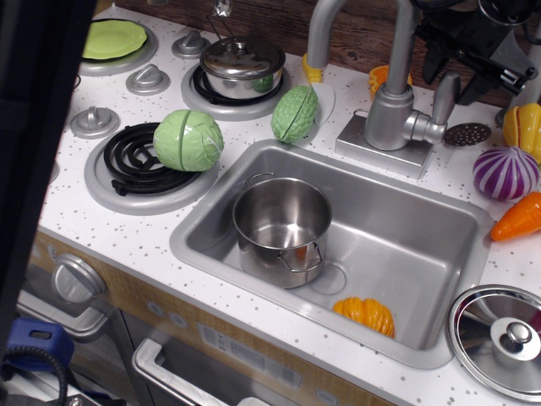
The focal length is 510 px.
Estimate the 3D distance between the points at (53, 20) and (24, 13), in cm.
0.7
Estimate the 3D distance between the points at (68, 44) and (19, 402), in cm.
20.6
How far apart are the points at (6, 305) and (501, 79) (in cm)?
40.1
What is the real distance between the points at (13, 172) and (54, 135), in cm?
1.5
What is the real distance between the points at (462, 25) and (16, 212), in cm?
36.3
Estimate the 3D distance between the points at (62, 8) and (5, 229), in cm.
6.6
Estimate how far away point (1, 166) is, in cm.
13.7
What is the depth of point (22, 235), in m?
0.15
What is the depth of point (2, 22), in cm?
11.9
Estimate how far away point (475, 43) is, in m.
0.40
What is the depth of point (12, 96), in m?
0.13
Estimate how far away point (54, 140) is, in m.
0.14
